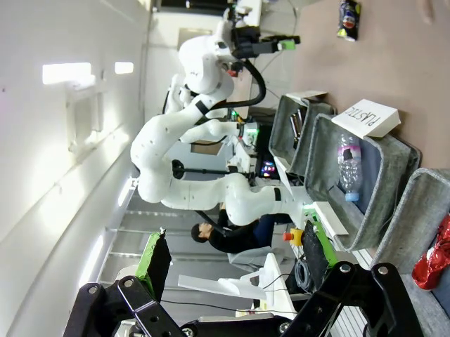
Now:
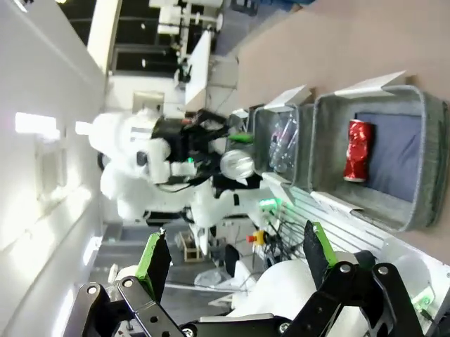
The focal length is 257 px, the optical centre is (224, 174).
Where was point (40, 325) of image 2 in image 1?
[67, 275]
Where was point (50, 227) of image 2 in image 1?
[83, 175]
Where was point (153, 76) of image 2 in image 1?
[201, 14]
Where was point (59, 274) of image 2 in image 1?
[90, 221]
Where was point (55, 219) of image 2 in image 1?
[88, 166]
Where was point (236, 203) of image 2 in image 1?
[277, 199]
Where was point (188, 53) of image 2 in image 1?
out of view
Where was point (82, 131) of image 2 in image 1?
[123, 71]
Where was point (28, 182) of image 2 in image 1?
[59, 134]
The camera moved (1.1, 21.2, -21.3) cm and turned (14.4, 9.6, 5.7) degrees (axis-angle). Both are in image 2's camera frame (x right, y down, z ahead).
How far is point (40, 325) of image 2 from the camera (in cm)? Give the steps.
Match in image 1: (67, 275)
Lens distortion: too large to triangulate
Depth by eye ≈ 181.3 cm
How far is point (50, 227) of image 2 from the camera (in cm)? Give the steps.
Match in image 1: (83, 175)
Lens distortion: too large to triangulate
Depth by eye ≈ 258.8 cm
